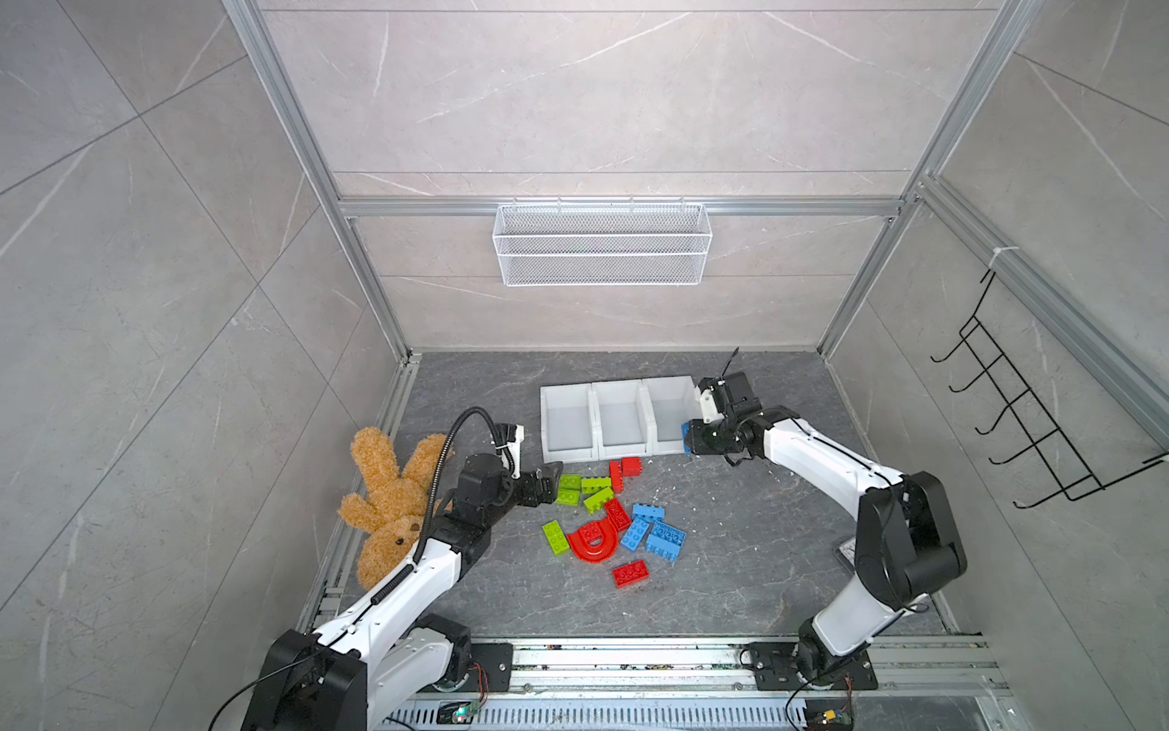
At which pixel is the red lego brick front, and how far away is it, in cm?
(635, 571), 83.5 cm
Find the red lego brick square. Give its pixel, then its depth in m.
(630, 466), 0.968 m
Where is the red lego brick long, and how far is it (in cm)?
(616, 474), 96.5 cm
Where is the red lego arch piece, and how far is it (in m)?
(595, 544), 0.887 m
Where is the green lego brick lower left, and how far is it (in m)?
(565, 497), 0.945 m
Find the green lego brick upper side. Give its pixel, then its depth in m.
(587, 485), 0.944 m
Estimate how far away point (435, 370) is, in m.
1.191
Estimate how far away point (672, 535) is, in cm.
87.8
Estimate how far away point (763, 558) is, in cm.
87.5
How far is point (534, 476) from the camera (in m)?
0.743
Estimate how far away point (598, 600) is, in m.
0.824
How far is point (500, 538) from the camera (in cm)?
90.2
